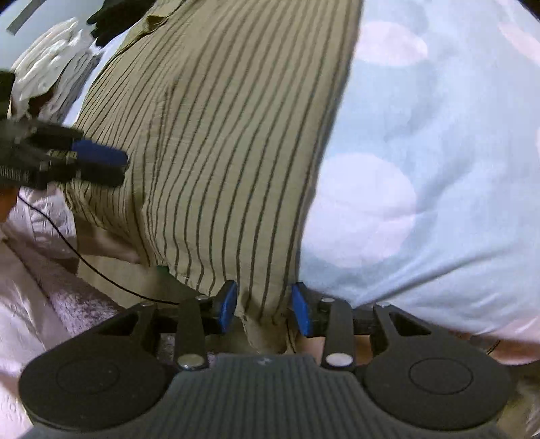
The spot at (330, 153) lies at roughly 14.2 cm from the camera.
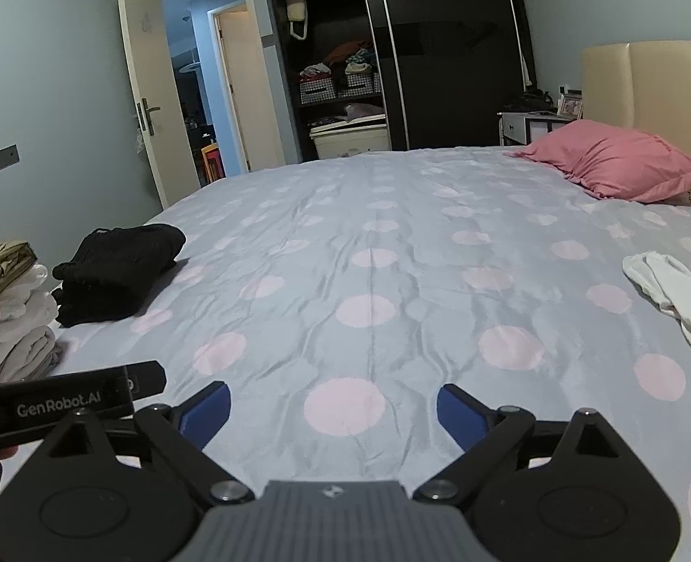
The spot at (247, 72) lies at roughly 309.5 cm from the camera.
